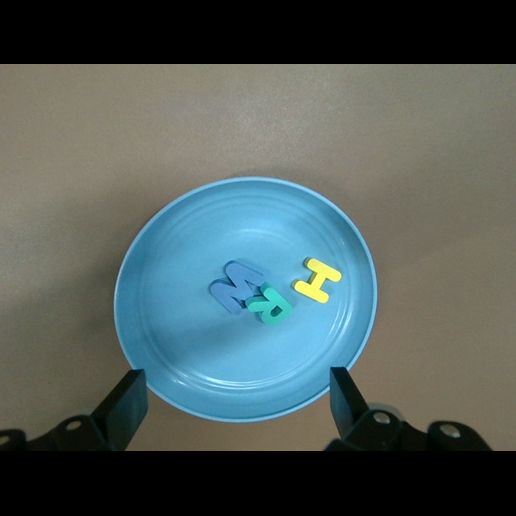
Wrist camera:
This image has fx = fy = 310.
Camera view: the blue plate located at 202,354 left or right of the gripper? left
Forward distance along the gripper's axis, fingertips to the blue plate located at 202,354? 0.092 m
